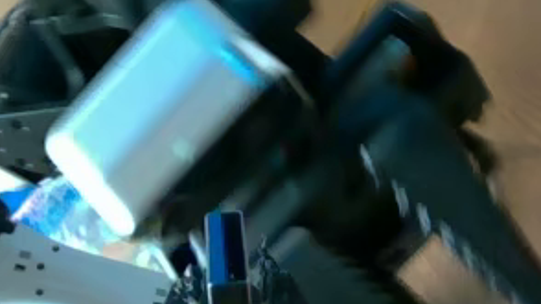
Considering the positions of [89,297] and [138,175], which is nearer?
[138,175]

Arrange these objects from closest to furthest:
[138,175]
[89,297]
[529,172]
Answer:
[138,175] < [89,297] < [529,172]

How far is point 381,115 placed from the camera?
0.154 metres

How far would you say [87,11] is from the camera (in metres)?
0.196

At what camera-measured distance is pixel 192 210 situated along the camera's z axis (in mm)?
120

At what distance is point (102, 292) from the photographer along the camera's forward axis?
1.446 feet

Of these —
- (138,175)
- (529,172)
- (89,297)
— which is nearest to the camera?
(138,175)

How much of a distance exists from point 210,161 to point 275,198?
0.051 m

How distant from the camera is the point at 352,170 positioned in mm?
152

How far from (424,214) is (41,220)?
3.273 ft

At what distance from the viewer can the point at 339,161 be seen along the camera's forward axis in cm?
15.4

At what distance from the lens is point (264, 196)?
0.158m

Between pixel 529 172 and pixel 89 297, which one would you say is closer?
pixel 89 297

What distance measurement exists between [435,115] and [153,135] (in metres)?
0.079

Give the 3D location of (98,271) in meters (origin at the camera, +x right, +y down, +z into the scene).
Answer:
(-0.132, 0.091, 0.454)

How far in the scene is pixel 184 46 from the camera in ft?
0.336

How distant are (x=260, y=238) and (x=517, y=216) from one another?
0.377 meters

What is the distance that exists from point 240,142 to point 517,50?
0.496 meters

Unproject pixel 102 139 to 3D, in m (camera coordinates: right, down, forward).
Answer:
(-0.030, -0.002, 0.102)

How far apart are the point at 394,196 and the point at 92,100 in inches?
3.07

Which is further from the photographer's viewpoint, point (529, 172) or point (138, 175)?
point (529, 172)

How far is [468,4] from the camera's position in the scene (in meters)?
0.659

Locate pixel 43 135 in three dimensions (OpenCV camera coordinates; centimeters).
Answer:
(-8.5, -0.6, 21.5)
